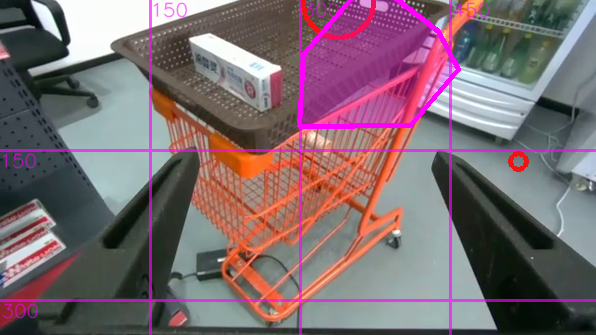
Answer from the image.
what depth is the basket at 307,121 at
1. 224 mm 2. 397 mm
2
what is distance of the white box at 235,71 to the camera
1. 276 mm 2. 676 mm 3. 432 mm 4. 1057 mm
3
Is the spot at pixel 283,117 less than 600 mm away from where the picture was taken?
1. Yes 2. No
1
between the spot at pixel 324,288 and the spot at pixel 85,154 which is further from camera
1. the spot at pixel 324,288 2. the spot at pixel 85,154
2
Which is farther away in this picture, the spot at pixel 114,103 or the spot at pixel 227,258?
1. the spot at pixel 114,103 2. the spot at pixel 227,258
1
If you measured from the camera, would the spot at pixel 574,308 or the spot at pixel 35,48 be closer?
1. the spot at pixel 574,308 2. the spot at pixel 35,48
1
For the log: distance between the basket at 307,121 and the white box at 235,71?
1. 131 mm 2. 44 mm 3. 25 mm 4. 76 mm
1
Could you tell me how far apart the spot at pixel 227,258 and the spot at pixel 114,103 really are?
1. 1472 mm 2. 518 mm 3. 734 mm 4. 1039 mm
1
